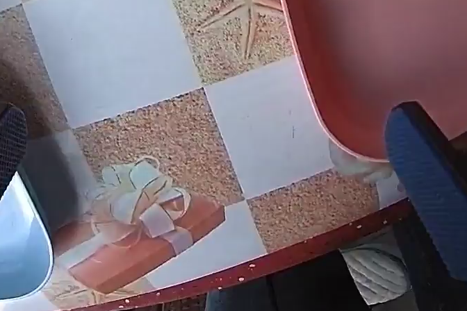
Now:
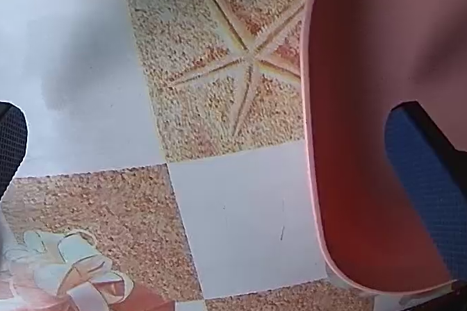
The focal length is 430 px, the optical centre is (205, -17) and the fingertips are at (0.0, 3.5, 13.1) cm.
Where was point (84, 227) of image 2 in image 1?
[148, 153]
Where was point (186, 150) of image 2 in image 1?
[215, 75]
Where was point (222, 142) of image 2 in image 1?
[238, 65]
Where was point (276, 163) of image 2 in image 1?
[278, 76]
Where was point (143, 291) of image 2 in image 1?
[198, 201]
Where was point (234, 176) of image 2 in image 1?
[251, 90]
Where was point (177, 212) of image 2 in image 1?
[215, 125]
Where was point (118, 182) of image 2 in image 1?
[171, 108]
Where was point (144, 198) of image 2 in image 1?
[191, 118]
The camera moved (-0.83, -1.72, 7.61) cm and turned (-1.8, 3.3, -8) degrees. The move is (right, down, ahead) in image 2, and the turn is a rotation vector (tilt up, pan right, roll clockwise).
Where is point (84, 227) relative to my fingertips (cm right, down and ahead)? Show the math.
Match in image 1: (148, 153)
Lens distortion: too large to triangulate
Depth by eye ~ 13.8 cm
Right of the camera ~ -4.6 cm
Down from the camera ~ 9.2 cm
Offset = (right, down, depth) - fingertips = (-4.6, 9.2, 13.8) - (0.0, 3.5, 13.1) = (-4.6, 5.7, 0.7) cm
If I closed now, would that point be between the fingertips? no
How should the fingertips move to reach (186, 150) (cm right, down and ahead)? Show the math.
Match in image 1: (215, 75)
Lens distortion: too large to triangulate
Depth by eye ~ 13.6 cm
Right of the camera ~ -0.6 cm
Down from the camera ~ 5.6 cm
Offset = (right, down, depth) - fingertips = (-0.6, 5.6, 13.6) - (0.0, 3.5, 13.1) = (-0.6, 2.1, 0.5) cm
If I closed now, would that point be between the fingertips? no
